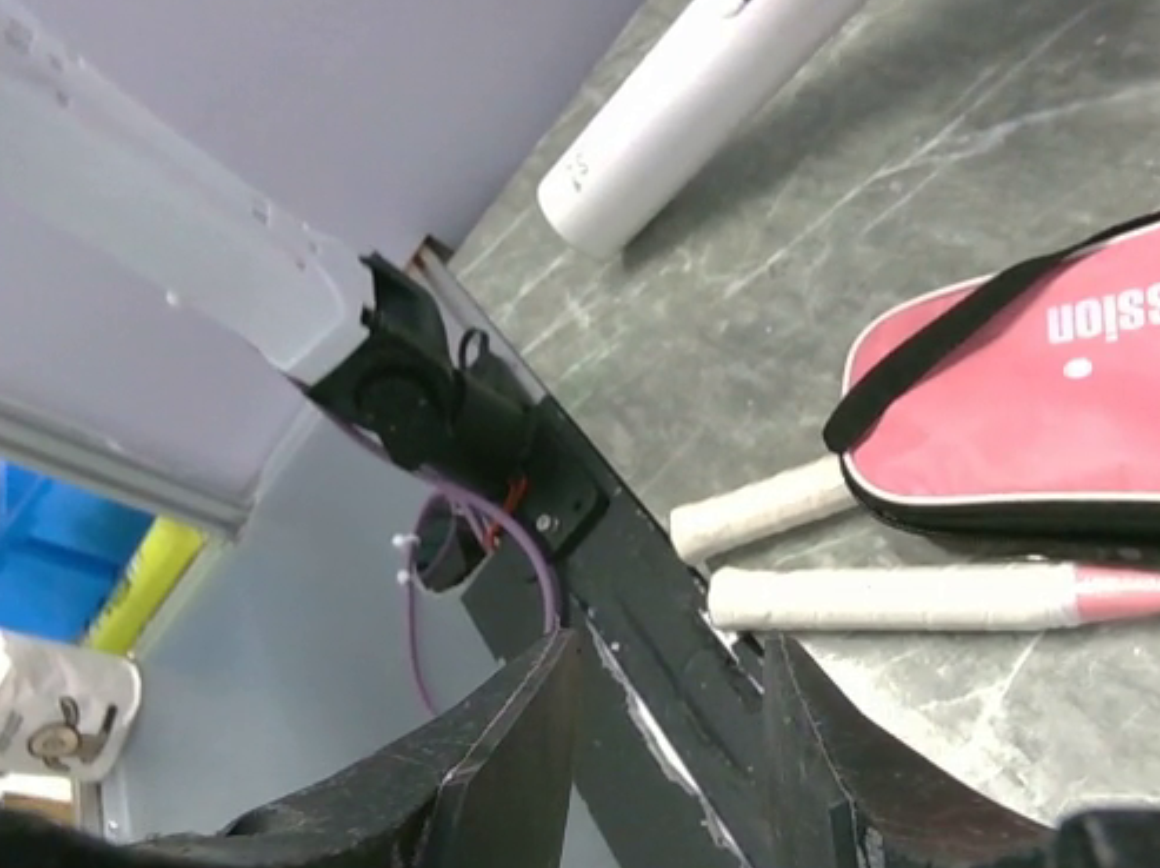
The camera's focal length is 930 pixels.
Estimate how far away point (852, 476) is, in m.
0.380
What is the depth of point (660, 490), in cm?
51.3
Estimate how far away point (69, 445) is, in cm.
70.6
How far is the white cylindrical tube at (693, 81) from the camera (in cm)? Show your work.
Actual span ≈ 6.0 cm
Edge pixels: (657, 46), (737, 125)
Span in pixels = sqrt((737 - 657)^2 + (125 - 46)^2) = 112 px
Distance = focal length * actual span / span in pixels = 930 * 6.0 / 112 = 49.8 cm
